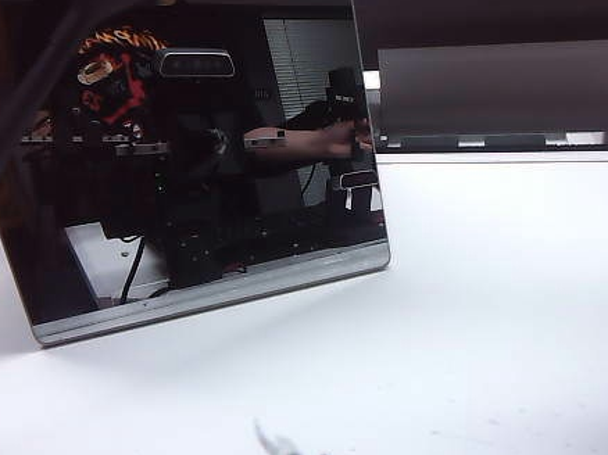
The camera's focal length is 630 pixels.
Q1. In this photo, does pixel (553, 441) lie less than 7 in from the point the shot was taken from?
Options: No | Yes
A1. No

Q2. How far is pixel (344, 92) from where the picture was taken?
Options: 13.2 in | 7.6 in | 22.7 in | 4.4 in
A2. 13.2 in

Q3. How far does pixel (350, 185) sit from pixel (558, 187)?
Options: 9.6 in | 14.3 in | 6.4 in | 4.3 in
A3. 6.4 in

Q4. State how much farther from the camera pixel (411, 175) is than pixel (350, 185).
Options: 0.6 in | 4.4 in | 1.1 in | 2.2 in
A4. 4.4 in

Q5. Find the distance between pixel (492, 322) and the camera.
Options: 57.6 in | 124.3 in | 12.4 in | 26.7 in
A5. 12.4 in

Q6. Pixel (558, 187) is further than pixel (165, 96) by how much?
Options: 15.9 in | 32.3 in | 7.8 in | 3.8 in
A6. 3.8 in

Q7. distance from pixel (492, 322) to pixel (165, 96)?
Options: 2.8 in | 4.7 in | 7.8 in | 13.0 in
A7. 7.8 in

